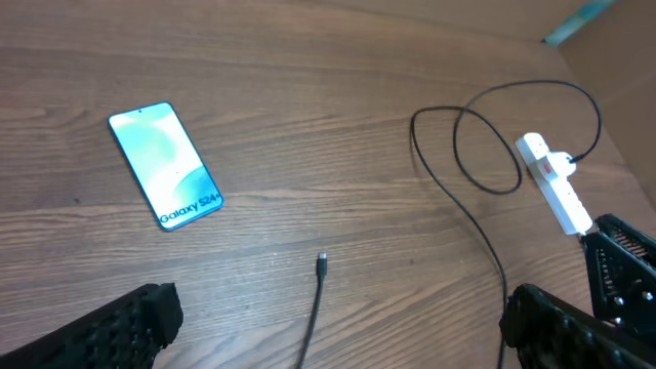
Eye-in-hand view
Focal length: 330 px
A gripper closing on the phone needs an opening of about 7.4 cm.
The depth at the phone is 38.9 cm.
